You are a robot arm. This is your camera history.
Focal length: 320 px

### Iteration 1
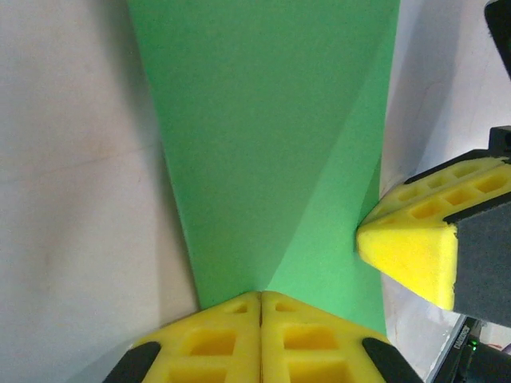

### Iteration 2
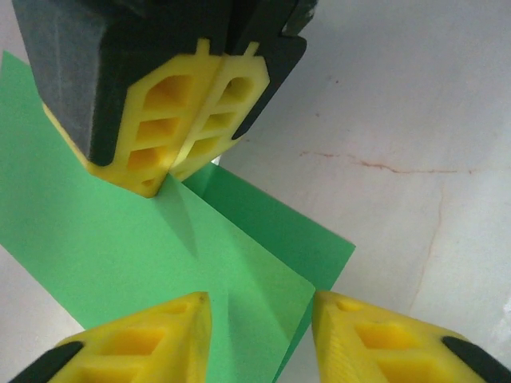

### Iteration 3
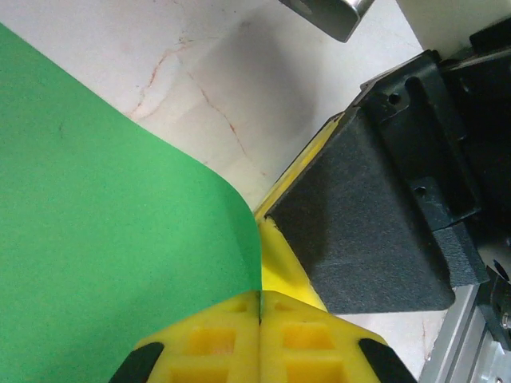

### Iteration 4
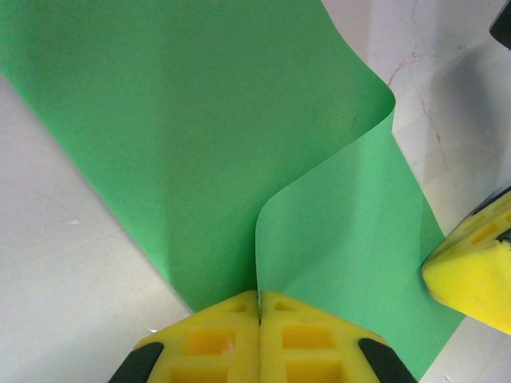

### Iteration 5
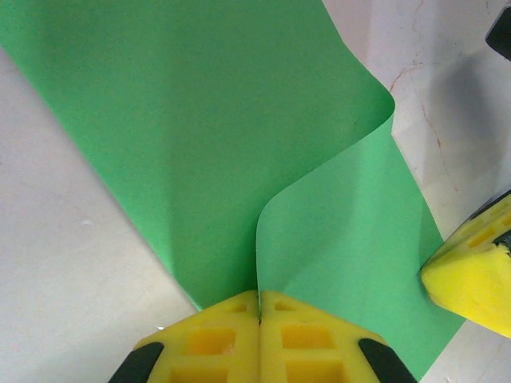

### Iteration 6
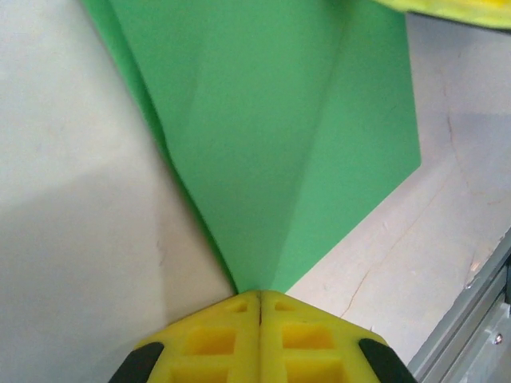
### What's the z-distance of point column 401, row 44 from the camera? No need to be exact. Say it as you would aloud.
eleven centimetres

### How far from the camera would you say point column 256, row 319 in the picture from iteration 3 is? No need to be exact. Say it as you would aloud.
seven centimetres

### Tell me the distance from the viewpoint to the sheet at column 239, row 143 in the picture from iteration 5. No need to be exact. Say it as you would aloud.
ten centimetres

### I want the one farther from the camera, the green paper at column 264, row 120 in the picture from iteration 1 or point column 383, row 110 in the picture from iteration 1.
point column 383, row 110 in the picture from iteration 1

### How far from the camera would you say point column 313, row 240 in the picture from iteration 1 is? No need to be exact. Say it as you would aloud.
eleven centimetres

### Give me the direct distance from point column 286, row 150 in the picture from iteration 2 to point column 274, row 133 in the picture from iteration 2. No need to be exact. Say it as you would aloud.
one centimetre

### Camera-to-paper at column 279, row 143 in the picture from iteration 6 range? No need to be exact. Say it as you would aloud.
nine centimetres

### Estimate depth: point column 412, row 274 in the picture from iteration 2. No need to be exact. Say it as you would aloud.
eleven centimetres

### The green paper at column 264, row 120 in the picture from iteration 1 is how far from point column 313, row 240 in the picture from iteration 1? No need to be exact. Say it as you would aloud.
five centimetres

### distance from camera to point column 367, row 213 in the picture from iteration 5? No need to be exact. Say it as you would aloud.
twelve centimetres

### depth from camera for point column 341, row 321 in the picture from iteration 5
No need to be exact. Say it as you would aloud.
seven centimetres

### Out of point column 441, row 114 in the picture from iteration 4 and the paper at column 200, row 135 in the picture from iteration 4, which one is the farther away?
point column 441, row 114 in the picture from iteration 4

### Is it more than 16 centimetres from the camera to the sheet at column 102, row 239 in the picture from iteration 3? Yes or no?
no

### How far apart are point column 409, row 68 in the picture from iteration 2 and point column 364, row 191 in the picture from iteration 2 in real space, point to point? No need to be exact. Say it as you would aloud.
five centimetres

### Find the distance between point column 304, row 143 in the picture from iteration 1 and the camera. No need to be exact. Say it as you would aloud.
ten centimetres

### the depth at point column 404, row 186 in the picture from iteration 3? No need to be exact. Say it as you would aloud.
eight centimetres

